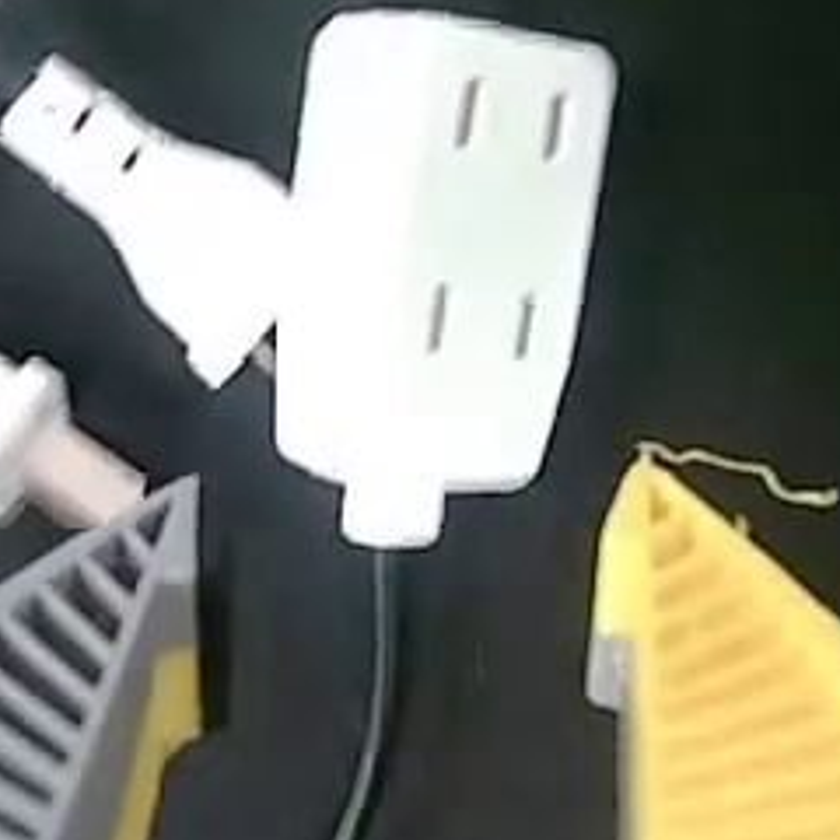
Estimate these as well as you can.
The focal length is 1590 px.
Prompt: Is the width of the white outlet socket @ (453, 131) over 1.4 cm?
Response: yes

Prompt: Given that the plug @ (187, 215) won't move, must the white outlet socket go left or right to reach it?
Response: left

